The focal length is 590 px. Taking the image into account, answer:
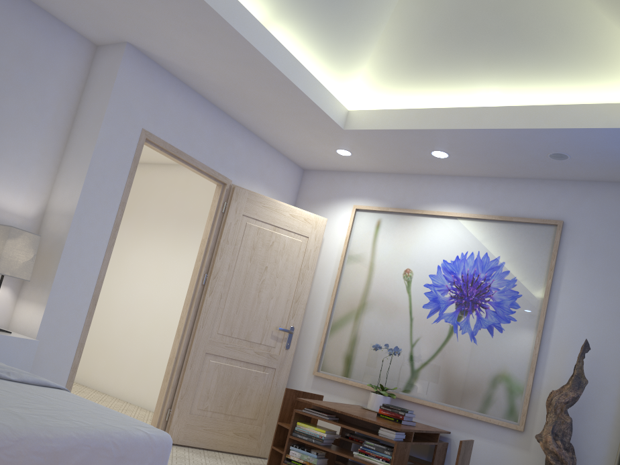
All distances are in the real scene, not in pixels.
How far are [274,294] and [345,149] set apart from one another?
1.28 m

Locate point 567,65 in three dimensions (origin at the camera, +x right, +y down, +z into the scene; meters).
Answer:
(1.49, -0.96, 3.49)

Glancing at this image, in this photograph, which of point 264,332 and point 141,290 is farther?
point 141,290

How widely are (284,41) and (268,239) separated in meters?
1.58

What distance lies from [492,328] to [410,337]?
2.02 feet

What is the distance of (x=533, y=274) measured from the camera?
13.5 feet

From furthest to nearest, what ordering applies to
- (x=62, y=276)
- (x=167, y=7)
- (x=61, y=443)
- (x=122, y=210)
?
1. (x=122, y=210)
2. (x=62, y=276)
3. (x=167, y=7)
4. (x=61, y=443)

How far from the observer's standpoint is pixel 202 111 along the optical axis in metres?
4.39

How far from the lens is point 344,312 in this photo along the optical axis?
4.82 meters

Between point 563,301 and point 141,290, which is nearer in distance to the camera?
point 563,301

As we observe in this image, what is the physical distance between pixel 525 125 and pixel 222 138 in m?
2.19

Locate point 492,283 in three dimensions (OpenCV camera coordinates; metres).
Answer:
(1.31, 0.37, 4.26)

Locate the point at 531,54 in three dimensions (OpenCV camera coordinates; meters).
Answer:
(1.30, -1.04, 3.55)

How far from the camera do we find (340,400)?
4.61m

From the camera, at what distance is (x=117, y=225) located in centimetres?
384

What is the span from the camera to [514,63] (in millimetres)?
3641

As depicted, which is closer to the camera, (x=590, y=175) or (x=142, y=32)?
(x=142, y=32)

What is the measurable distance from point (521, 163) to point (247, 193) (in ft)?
6.67

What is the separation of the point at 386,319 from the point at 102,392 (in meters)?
3.21

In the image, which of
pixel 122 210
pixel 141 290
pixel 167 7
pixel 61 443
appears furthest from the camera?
pixel 141 290

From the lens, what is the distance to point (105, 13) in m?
3.51

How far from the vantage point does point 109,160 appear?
3763 millimetres

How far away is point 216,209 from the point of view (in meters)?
4.62
